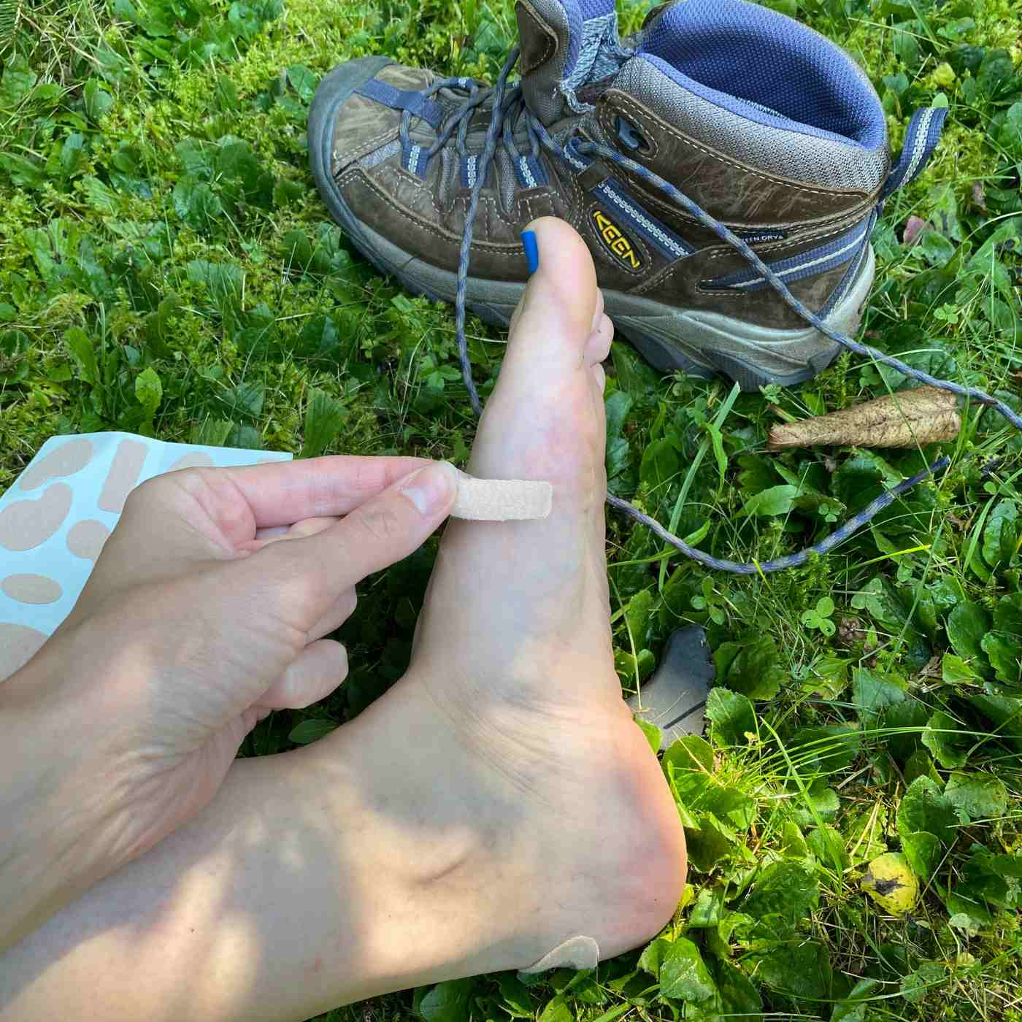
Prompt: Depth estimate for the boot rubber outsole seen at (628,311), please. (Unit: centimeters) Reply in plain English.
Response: The boot rubber outsole seen at (628,311) appears at a camera distance of 61.5 centimeters.

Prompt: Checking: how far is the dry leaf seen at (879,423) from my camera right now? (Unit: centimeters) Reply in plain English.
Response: Measured from the camera, the dry leaf seen at (879,423) is 59.1 centimeters away.

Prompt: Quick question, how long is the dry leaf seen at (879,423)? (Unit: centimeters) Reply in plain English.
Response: At its longest, the dry leaf seen at (879,423) measures roughly 8.8 centimeters.

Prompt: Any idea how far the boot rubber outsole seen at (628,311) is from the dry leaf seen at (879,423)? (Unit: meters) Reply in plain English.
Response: Going straight from the boot rubber outsole seen at (628,311) to the dry leaf seen at (879,423) covers 0.130 meters.

